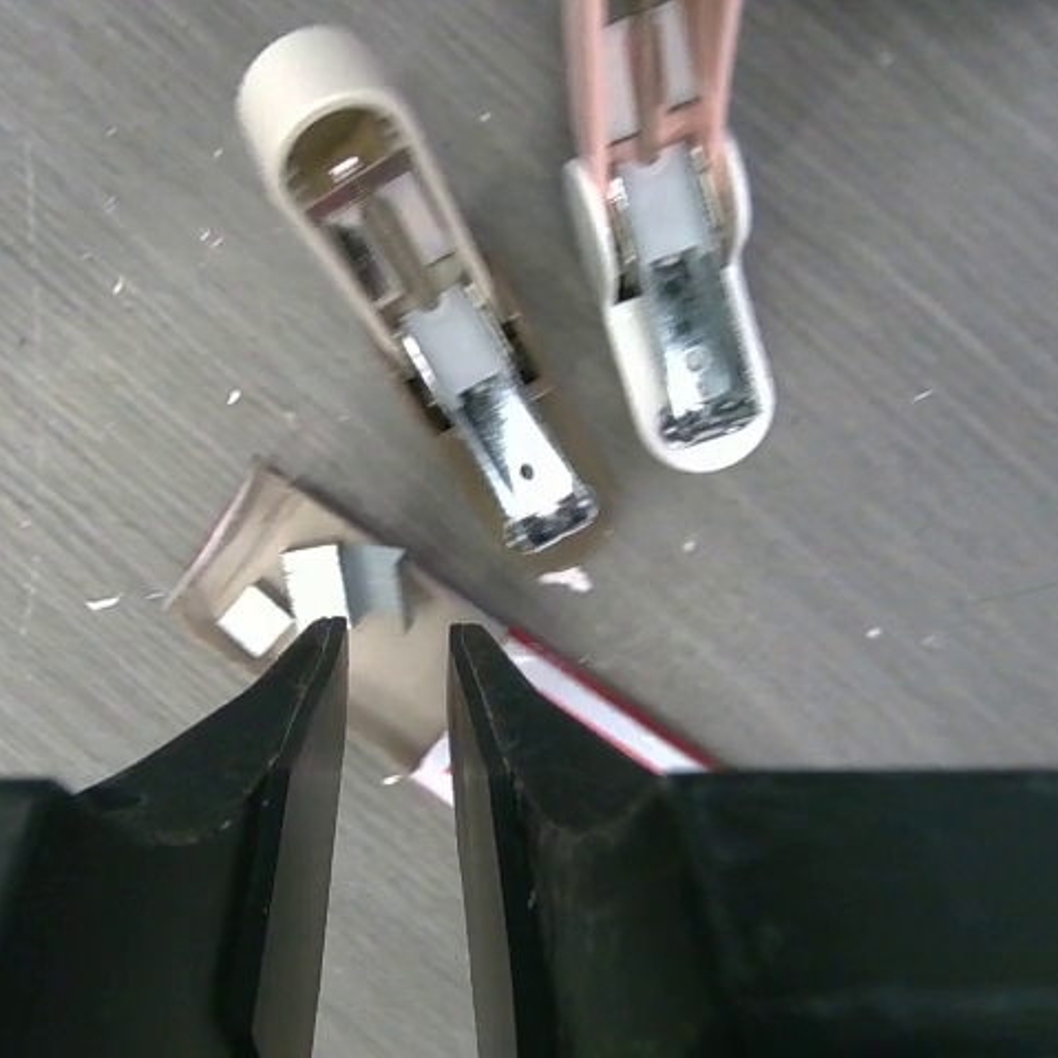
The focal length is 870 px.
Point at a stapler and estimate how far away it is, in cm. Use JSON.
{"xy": [343, 157], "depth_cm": 11.9}
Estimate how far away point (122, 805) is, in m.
0.068
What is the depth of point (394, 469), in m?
0.190
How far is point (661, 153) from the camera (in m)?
0.155
